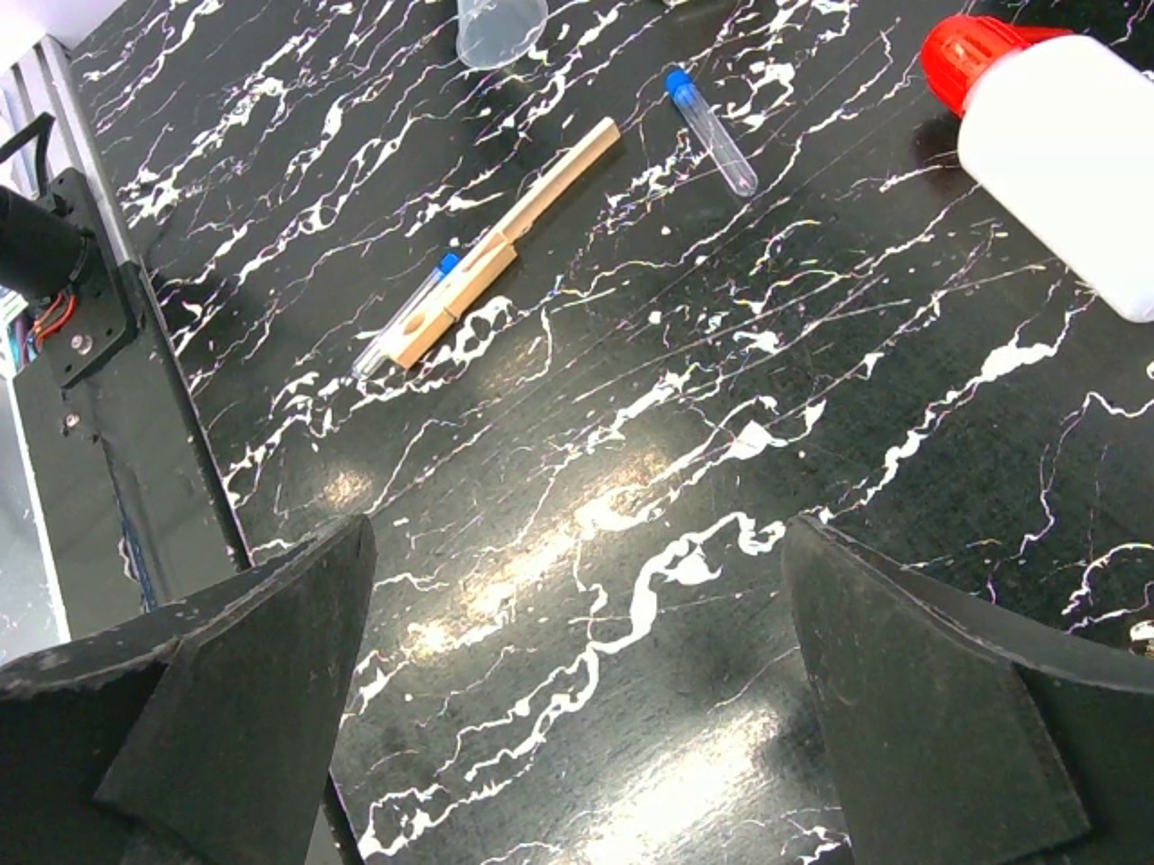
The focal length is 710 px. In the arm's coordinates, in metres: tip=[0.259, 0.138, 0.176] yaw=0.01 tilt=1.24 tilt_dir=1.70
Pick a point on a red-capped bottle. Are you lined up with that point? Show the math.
Red-capped bottle: at (1055, 112)
Going straight down, the gripper lands at: (708, 612)
Offset right in the picture ≈ 0.151 m
Offset up in the picture ≈ 0.169 m
Picture right, in the arm's axes = (cos(yaw), sin(yaw)) = (cos(0.01), sin(0.01)) = (1.000, 0.010)
Picture up, in the arm's axes = (-sin(yaw), cos(yaw)) = (-0.010, 1.000)
Move = offset right × picture right + offset up × picture up = 0.151 × (1.000, 0.010) + 0.169 × (-0.010, 1.000) = (0.149, 0.171) m
Goal = tip + move = (0.259, 0.138) + (0.149, 0.171) = (0.408, 0.309) m
Length of the move = √(0.149² + 0.171²) = 0.227 m
Lined up (within 0.02 m)? 0.227 ≥ 0.02, so no
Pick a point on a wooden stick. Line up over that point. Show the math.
Wooden stick: at (410, 337)
Going straight down, the gripper lands at: (708, 612)
Offset right in the picture ≈ -0.147 m
Offset up in the picture ≈ 0.148 m
Picture right, in the arm's axes = (cos(yaw), sin(yaw)) = (cos(0.01), sin(0.01)) = (1.000, 0.010)
Picture up, in the arm's axes = (-sin(yaw), cos(yaw)) = (-0.010, 1.000)
Move = offset right × picture right + offset up × picture up = -0.147 × (1.000, 0.010) + 0.148 × (-0.010, 1.000) = (-0.148, 0.147) m
Goal = tip + move = (0.259, 0.138) + (-0.148, 0.147) = (0.111, 0.285) m
Length of the move = √((-0.148)² + 0.147²) = 0.209 m
Lined up already (within 0.02 m)? 0.209 ≥ 0.02, so no
